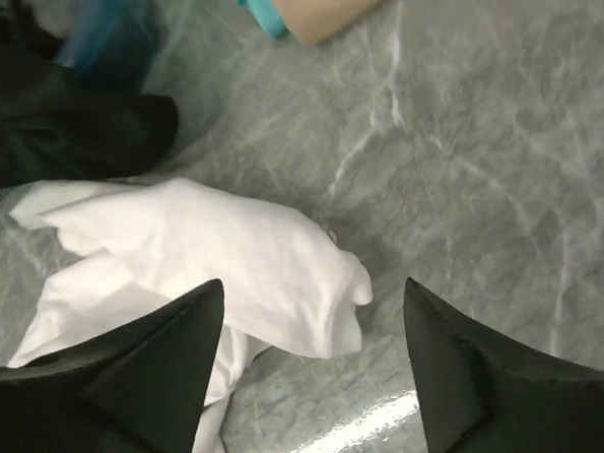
depth at the white t-shirt at (226, 255): 9 in.
